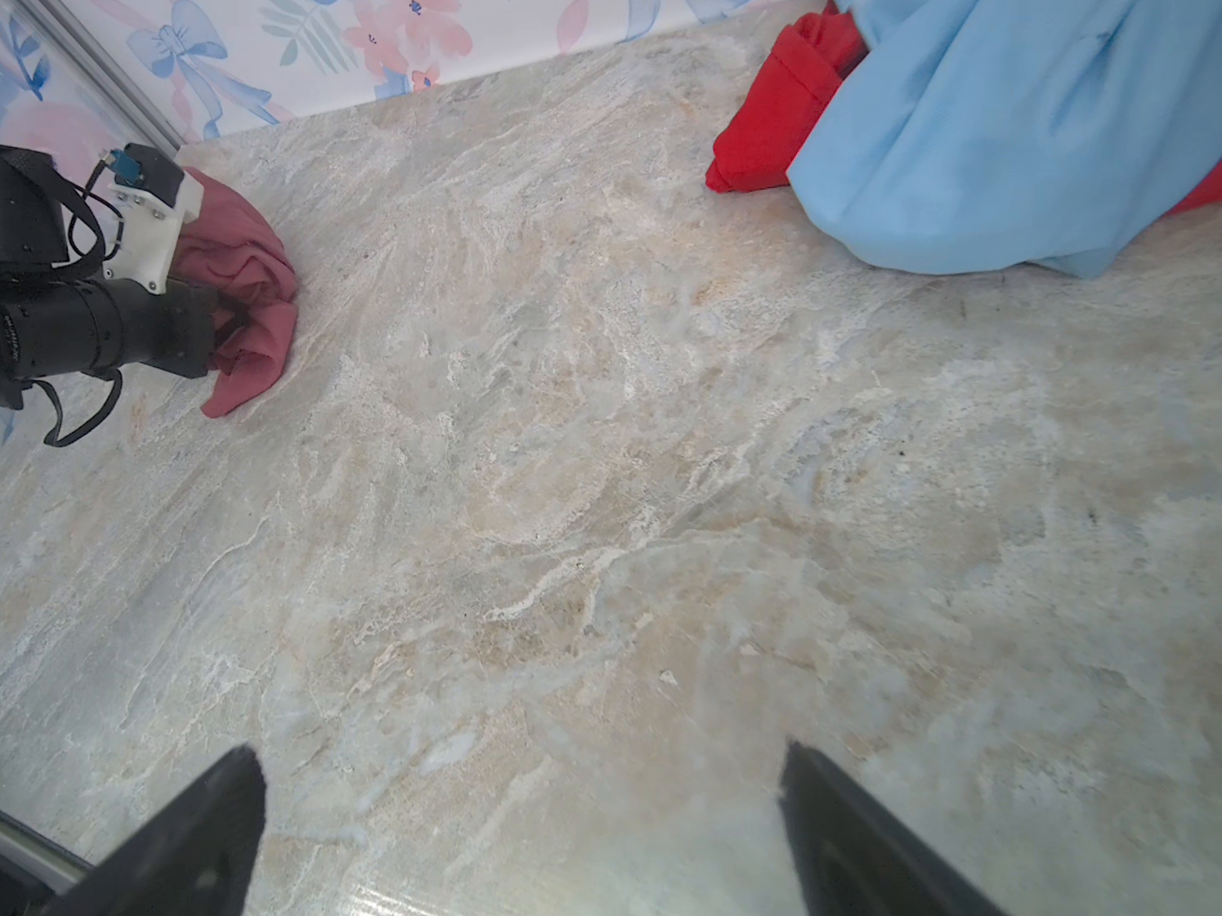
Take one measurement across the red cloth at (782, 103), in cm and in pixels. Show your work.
Real size ≈ 4.7 cm
Opposite edges: (752, 84), (815, 123)
Size in the image = √((815 - 752)² + (123 - 84)²) = 74 px
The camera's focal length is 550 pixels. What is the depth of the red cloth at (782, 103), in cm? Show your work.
Distance = focal length · real size / size in the image = 550 · 4.7 / 74 = 34.9 cm
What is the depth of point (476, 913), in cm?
27.1
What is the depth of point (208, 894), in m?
0.079
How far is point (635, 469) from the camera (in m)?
0.338
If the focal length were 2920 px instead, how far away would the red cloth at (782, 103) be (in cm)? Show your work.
Distance = focal length · real size / size in the image = 2920 · 4.7 / 74 = 185.5 cm
